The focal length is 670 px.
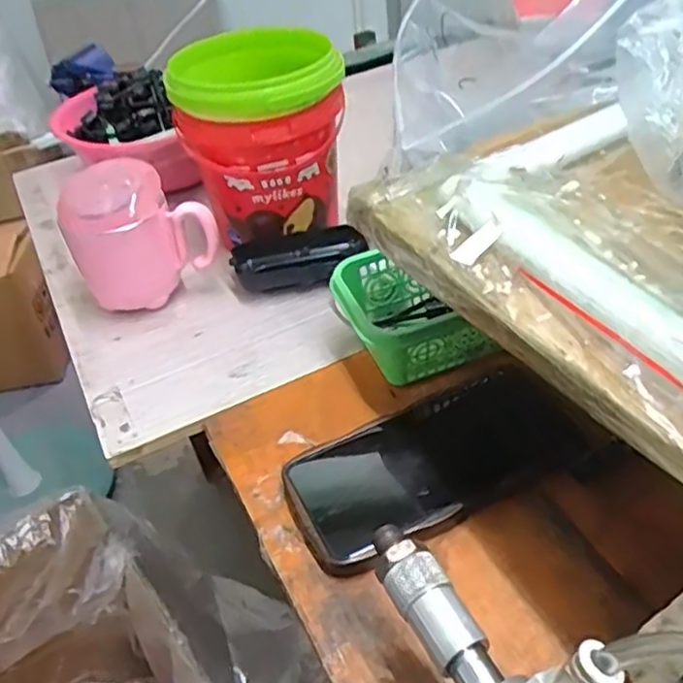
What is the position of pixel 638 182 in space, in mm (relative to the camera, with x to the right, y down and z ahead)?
(154, -82, 350)

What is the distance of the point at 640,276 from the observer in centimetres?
27.5

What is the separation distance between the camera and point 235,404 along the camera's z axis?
45.4 centimetres

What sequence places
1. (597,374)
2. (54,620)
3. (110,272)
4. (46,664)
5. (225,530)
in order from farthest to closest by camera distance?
(225,530)
(46,664)
(54,620)
(110,272)
(597,374)

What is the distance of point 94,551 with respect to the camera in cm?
66.7

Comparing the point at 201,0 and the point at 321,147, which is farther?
the point at 201,0

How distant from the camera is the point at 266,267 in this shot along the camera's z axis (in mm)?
553

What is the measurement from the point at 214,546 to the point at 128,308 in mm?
735

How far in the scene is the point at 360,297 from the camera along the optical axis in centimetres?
47.3

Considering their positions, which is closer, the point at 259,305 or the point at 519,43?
the point at 259,305

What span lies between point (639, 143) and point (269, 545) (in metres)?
0.282

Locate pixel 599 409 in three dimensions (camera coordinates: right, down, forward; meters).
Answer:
(0.095, 0.025, 0.248)

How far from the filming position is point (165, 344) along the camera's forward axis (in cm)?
50.6

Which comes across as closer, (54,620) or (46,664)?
(54,620)

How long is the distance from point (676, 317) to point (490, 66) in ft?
1.378

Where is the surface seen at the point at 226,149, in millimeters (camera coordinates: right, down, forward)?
(-87, -145, 509)

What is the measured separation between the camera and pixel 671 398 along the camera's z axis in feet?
0.751

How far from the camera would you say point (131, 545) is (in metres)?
0.679

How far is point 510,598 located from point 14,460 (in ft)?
3.993

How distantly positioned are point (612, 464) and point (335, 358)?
0.195 meters

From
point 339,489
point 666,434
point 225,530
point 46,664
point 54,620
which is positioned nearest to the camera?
point 666,434

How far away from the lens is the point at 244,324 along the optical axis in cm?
51.3

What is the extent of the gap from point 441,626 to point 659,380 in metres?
0.118
